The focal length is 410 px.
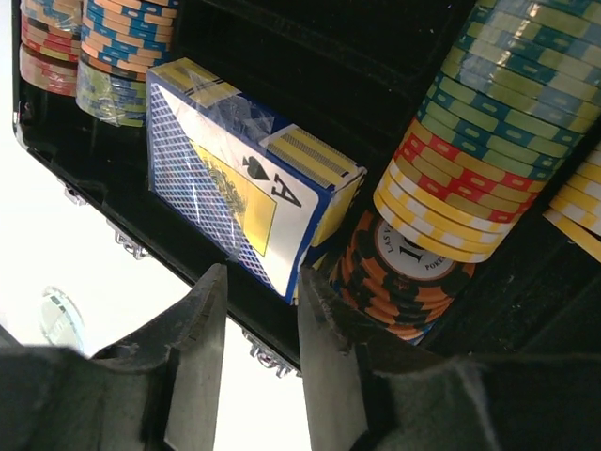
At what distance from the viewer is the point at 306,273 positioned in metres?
0.130

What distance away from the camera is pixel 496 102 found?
0.321 feet

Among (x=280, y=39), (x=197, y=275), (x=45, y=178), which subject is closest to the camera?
(x=280, y=39)

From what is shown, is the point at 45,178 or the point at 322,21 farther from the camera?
the point at 45,178

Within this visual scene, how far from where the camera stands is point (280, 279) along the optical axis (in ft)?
0.544

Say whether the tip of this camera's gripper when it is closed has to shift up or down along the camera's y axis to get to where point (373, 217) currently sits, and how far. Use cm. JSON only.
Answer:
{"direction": "up", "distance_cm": 2.0}

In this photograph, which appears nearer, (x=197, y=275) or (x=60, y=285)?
(x=197, y=275)

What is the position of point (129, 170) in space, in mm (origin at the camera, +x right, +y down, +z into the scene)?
(-91, -29, 208)

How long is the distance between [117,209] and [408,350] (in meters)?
0.163

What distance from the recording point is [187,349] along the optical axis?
0.241 feet

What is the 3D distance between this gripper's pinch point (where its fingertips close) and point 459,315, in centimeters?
7.2

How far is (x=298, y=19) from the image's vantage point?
0.147m

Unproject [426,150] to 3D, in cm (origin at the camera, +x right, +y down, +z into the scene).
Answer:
(3.3, -2.0, 11.1)

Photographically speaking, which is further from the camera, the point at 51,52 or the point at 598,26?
the point at 51,52

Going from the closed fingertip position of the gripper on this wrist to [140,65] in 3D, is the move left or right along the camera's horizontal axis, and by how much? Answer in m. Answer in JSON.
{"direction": "left", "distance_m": 0.052}

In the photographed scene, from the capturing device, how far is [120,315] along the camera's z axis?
0.296 m

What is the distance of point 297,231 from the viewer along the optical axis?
14.5 centimetres

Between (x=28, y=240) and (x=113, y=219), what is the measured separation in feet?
0.638

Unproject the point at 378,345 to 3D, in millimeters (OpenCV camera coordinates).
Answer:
(15, 23, 79)

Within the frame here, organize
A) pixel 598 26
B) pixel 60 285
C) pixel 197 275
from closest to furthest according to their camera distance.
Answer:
pixel 598 26 < pixel 197 275 < pixel 60 285

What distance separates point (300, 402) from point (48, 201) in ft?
0.784

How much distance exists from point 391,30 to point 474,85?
50 mm

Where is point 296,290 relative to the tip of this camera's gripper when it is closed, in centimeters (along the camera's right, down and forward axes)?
(1.2, 0.9, 1.4)

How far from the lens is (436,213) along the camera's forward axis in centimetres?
11.3

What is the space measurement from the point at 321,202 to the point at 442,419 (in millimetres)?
99

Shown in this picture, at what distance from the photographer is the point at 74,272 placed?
310 millimetres

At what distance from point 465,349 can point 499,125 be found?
0.318 feet
